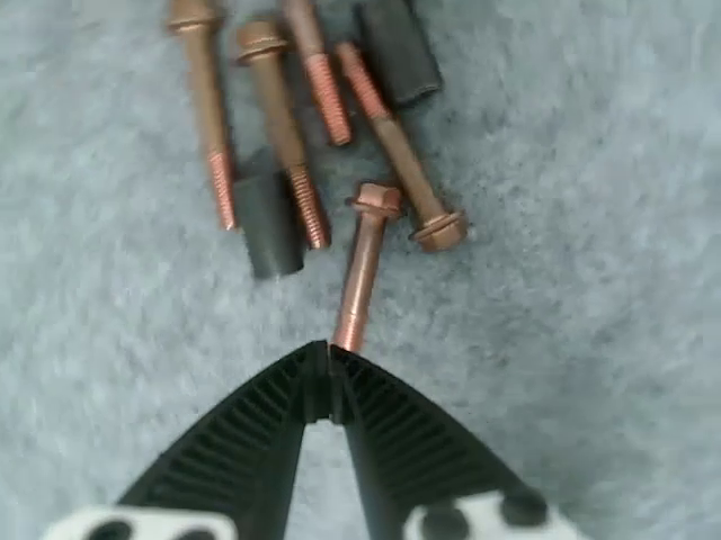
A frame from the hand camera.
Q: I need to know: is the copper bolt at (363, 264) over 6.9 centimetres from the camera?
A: yep
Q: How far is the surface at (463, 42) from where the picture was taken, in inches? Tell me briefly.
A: The range from the camera to the surface at (463, 42) is 6.6 inches.
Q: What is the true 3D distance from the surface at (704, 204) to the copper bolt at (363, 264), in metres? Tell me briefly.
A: Between the surface at (704, 204) and the copper bolt at (363, 264), the distance is 0.115 metres.
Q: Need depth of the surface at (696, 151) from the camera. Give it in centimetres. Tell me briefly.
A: The estimated depth of the surface at (696, 151) from the camera is 16.6 centimetres.
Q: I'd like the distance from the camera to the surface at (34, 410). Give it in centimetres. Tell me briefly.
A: The surface at (34, 410) appears at a camera distance of 20.6 centimetres.
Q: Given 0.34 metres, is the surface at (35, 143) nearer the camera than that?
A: yep
